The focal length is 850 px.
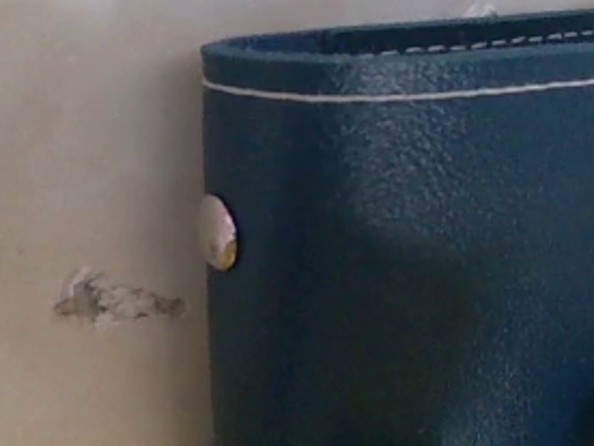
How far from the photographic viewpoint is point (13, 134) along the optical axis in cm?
7.3

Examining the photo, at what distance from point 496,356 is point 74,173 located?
0.046 meters

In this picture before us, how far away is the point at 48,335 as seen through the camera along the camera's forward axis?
0.080 metres

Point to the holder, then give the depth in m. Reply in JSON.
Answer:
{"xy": [481, 255], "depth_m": 0.081}

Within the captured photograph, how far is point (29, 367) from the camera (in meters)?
0.080

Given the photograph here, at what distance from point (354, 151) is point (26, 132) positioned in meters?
0.028

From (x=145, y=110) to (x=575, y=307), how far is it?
0.050m

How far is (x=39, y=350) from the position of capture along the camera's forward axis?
80 mm

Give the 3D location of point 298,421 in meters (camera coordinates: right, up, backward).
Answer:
(0.000, -0.018, -0.078)

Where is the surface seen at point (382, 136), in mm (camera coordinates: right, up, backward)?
(7, 7, -71)

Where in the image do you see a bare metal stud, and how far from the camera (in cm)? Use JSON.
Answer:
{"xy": [220, 233], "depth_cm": 7.4}

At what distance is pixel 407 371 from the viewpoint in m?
0.081

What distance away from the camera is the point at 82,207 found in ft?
0.257

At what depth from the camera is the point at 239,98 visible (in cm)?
7.1

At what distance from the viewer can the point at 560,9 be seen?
0.104 m
